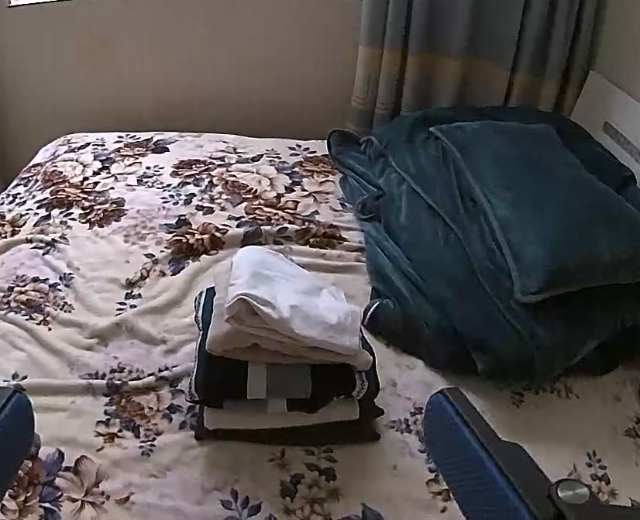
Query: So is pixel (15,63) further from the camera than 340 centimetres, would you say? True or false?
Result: False.
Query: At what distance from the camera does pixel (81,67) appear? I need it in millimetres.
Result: Estimated at 1530 millimetres.
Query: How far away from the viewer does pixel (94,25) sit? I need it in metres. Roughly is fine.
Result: 1.44 metres, roughly.
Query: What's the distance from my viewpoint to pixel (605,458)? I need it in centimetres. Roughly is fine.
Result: It's about 74 centimetres away.
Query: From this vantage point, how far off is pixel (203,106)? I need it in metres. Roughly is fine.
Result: That's 1.68 metres.
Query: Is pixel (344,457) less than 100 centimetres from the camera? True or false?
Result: True.
